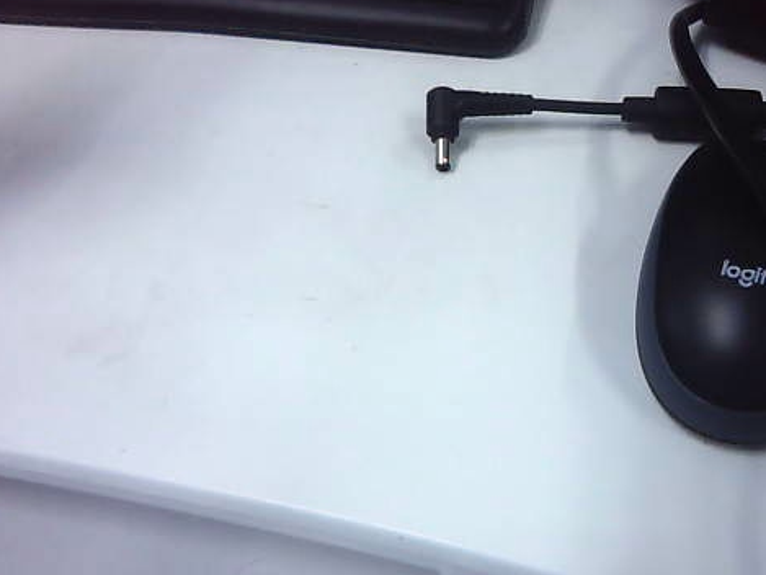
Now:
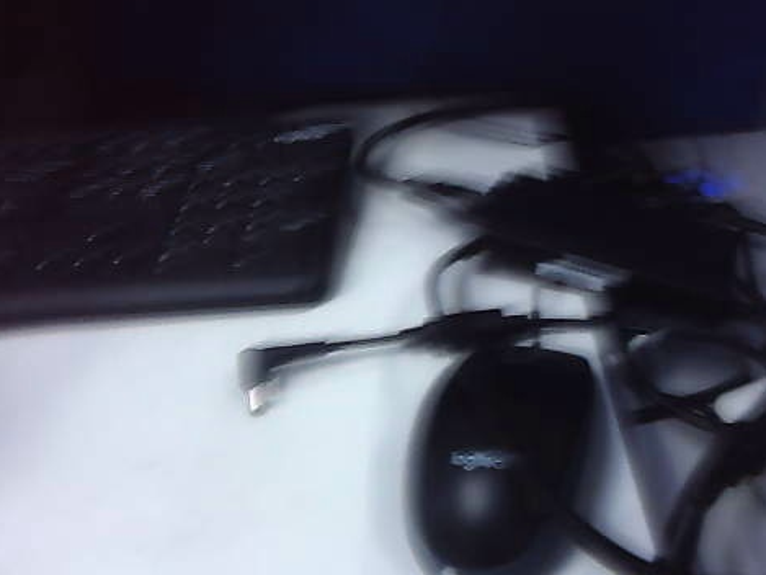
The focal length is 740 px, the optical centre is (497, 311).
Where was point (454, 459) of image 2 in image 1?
[727, 270]
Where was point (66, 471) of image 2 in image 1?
[222, 200]
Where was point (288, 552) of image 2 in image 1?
[480, 341]
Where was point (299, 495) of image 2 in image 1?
[492, 278]
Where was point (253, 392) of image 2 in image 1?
[442, 143]
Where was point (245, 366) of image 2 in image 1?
[437, 108]
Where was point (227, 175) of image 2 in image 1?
out of view
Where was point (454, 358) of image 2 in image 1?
[682, 146]
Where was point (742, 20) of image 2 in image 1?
out of view
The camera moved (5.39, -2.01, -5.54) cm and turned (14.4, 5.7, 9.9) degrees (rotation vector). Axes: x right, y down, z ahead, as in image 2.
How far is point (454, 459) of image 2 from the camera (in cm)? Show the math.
Match in image 1: (727, 270)
Lens distortion: small
Corrected for the turn = (727, 270) rotated by (-14.4, -5.7, -9.9) degrees = (656, 423)
Shift in x = 656 - 454 = 202 px
Pixels from centre = 656 - 497 = 159 px
Depth = (focal length × move right - pixels from centre × move ahead) / shift = (740 × 5.39 - 159 × (-5.54)) / 202 = (3988.6 - (-880.86)) / 202 = 4869.46 / 202 = 24.1 cm
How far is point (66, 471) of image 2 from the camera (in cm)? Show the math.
Match in image 1: (222, 200)
Lens distortion: small
Corrected for the turn = (222, 200) rotated by (-14.4, -5.7, -9.9) degrees = (135, 443)
Shift in x = 135 - 66 = 69 px
Pixels from centre = 135 - 497 = -362 px
Depth = (focal length × move right - pixels from centre × move ahead) / shift = (740 × 5.39 - (-362) × (-5.54)) / 69 = (3988.6 - 2005.48) / 69 = 1983.12 / 69 = 28.7 cm
